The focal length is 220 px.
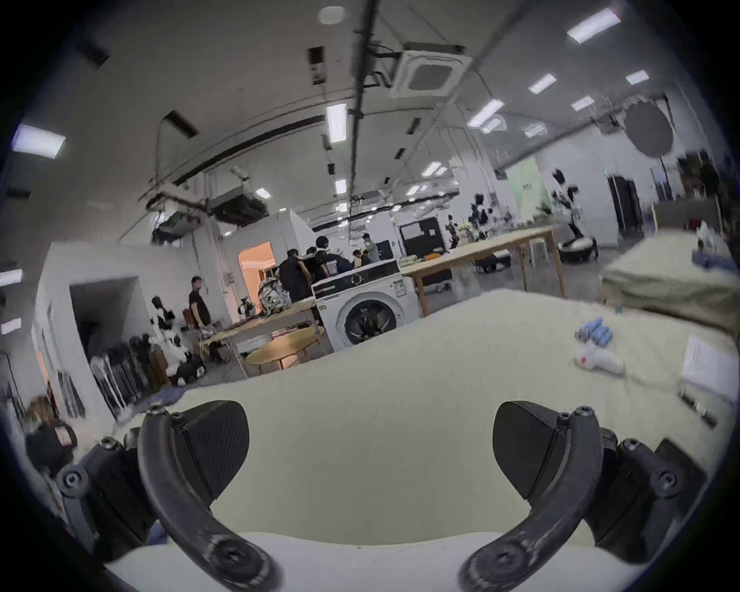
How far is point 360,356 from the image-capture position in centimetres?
79.3

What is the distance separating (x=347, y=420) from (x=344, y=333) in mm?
973

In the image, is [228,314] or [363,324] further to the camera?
[228,314]

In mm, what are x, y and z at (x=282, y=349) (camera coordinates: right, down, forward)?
(-717, 441, 1675)

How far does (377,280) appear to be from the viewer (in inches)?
54.57

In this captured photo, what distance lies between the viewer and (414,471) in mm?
272

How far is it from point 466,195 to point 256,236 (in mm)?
6461

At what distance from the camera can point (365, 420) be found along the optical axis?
1.434 feet

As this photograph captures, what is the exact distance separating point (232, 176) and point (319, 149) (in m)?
3.146

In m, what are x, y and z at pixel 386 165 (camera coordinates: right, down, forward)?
(0.686, -5.497, 8.175)

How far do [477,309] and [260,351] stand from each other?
5.820 feet

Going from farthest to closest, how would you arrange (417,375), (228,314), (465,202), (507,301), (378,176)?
(378,176) > (465,202) > (228,314) > (507,301) > (417,375)

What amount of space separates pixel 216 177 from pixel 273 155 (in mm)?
1965

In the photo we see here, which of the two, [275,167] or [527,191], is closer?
[527,191]

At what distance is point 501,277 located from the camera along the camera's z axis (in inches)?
131.90

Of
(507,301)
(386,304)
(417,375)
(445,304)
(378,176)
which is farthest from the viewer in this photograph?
(378,176)

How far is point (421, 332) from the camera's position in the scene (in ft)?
2.698

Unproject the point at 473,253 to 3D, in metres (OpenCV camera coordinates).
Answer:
(0.732, -0.305, 1.424)

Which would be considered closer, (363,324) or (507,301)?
(507,301)

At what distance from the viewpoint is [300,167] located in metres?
7.139

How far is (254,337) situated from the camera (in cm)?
144.6

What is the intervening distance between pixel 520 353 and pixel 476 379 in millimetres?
145

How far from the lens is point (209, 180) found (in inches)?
185.02
